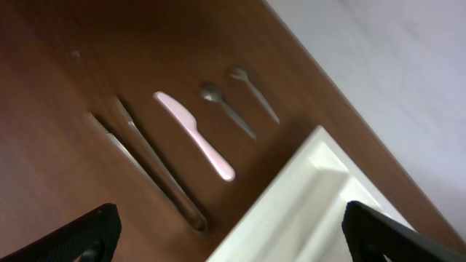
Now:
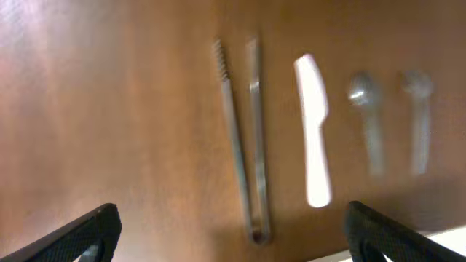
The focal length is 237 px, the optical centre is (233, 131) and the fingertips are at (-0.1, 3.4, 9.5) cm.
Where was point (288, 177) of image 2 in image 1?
[197, 173]
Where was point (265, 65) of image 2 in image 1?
[133, 111]
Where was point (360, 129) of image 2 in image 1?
[224, 115]
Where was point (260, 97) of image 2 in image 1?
[140, 133]
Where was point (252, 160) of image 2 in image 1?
[164, 178]
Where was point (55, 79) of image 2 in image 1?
out of view
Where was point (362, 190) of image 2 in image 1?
[253, 153]
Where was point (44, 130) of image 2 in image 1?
out of view
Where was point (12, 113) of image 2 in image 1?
out of view
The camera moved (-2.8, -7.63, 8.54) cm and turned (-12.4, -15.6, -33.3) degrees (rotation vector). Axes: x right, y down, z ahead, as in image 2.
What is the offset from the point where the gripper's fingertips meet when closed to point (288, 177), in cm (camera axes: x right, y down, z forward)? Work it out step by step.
Same point in image 1: (197, 173)
Lens distortion: small
Corrected for the turn = (197, 173) rotated by (12.4, 15.6, 33.3) degrees = (256, 116)
Shift in y = 116 - 177 = -61 px
Pixels from centre = 116 - 131 = -15 px
Depth = (focal length * move down - pixels from centre * move ahead) / shift = (237 * (-7.63) - (-15) * 8.54) / (-61) = (-1808.31 - (-128.1)) / (-61) = -1680.21 / (-61) = 27.5 cm
Right of the camera = (x - centre x) * depth / focal length = (288 - 233) * 27.5 / 237 = 6.4 cm
Down from the camera = (y - centre y) * depth / focal length = (177 - 131) * 27.5 / 237 = 5.3 cm
From the fingertips = (right, down, depth) - fingertips = (6.4, 5.3, 27.5) - (-0.1, 3.4, 9.5) = (6.5, 1.9, 18.0) cm
Between the fingers? no
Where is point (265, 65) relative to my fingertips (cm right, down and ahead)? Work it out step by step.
Same point in image 1: (133, 111)
Lens distortion: small
Corrected for the turn = (133, 111) rotated by (12.4, 15.6, 33.3) degrees = (237, 29)
Shift in y = 29 - 65 = -36 px
Pixels from centre = 29 - 131 = -102 px
Depth = (focal length * move down - pixels from centre * move ahead) / shift = (237 * (-7.63) - (-102) * 8.54) / (-36) = (-1808.31 - (-871.08)) / (-36) = -937.23 / (-36) = 26.0 cm
Right of the camera = (x - centre x) * depth / focal length = (265 - 233) * 26.0 / 237 = 3.5 cm
Down from the camera = (y - centre y) * depth / focal length = (65 - 131) * 26.0 / 237 = -7.2 cm
From the fingertips = (right, down, depth) - fingertips = (3.5, -7.2, 26.0) - (-0.1, 3.4, 9.5) = (3.6, -10.6, 16.5) cm
Between the fingers? no
